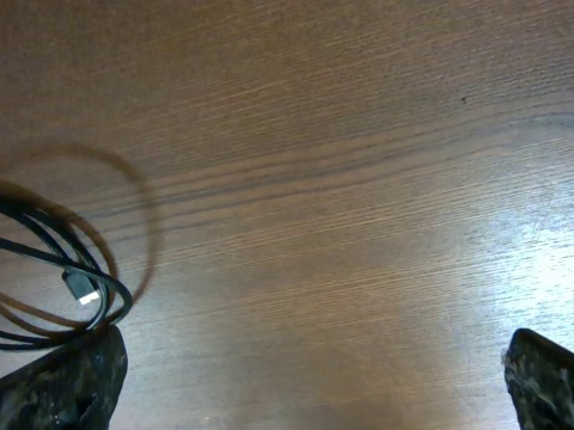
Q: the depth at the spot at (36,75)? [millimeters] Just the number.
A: 239
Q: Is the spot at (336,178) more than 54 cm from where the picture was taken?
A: No
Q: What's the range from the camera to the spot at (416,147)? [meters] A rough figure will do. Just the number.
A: 0.22
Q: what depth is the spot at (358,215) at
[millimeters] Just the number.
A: 247
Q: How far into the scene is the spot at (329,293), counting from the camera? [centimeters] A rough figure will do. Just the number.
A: 27
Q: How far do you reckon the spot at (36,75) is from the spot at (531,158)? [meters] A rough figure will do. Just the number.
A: 0.30
